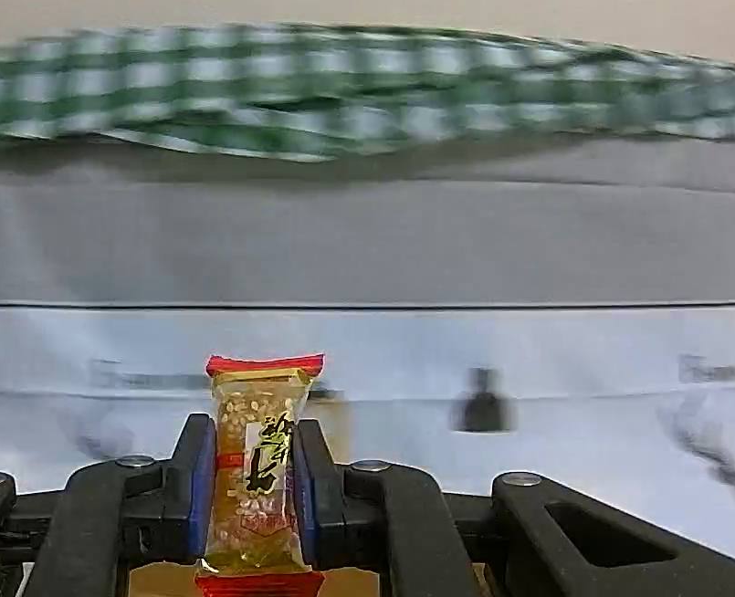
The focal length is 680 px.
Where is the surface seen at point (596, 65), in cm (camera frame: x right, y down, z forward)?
(26.0, -25.0, 69.4)

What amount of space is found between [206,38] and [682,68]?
0.54 metres

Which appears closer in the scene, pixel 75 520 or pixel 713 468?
pixel 75 520

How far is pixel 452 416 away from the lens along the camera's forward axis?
2.179ft

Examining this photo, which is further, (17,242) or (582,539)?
(17,242)

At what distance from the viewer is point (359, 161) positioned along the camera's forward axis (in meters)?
0.67

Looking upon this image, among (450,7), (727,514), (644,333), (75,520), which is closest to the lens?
(75,520)

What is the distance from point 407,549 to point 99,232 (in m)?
0.64

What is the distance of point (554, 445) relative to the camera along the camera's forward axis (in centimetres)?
66.0

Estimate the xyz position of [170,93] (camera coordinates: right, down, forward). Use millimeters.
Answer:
(-192, -205, 637)

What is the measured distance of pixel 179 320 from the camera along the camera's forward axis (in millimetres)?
658

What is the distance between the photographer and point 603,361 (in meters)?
0.68

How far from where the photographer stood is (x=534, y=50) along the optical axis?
703 mm

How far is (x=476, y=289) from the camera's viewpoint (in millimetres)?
683

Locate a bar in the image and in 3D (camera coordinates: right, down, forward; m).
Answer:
(258,474), at (-0.020, 0.033, 0.126)

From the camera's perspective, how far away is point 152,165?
64.9cm

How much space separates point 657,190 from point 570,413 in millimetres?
257

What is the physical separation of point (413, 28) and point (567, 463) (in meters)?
0.51
